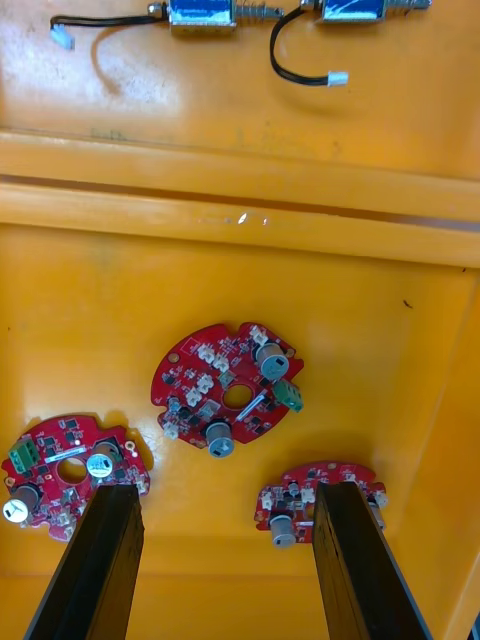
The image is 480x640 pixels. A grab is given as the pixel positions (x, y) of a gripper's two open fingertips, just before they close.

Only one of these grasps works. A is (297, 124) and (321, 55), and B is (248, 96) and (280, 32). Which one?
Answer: A

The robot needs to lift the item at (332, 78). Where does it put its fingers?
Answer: [[282, 116], [313, 53]]

